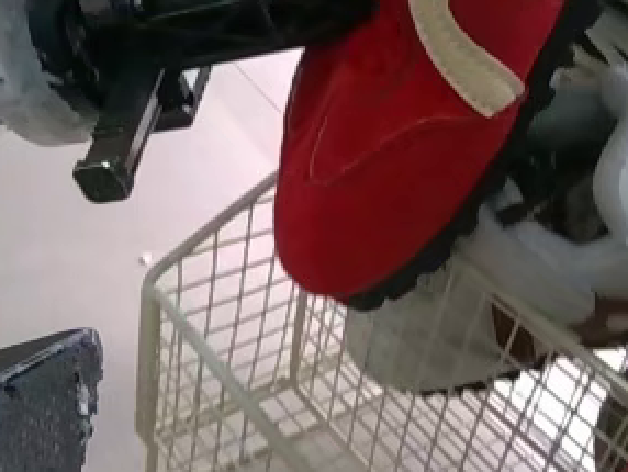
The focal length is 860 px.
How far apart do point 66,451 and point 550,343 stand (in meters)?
0.162

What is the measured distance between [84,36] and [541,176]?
0.408 feet

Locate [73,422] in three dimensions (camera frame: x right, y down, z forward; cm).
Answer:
(-2.7, 2.1, 9.5)

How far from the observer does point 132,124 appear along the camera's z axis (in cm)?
21.6

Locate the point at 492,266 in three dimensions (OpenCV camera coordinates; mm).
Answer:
(47, 8, 224)

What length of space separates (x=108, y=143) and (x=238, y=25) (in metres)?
0.044

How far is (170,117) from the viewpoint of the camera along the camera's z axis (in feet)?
0.822

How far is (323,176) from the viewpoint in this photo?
20.6 centimetres

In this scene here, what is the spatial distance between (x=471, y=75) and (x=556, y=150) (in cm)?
4.5

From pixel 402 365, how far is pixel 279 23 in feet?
0.412

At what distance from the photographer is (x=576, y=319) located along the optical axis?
218 millimetres

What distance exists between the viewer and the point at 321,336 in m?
0.367

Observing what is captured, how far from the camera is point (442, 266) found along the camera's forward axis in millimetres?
243

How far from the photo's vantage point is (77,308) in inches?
15.92

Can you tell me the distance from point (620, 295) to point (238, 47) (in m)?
0.115

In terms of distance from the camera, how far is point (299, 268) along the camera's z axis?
22.4cm

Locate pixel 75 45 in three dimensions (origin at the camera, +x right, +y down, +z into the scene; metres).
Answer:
(-0.063, -0.050, 0.228)

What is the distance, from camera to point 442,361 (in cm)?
27.4
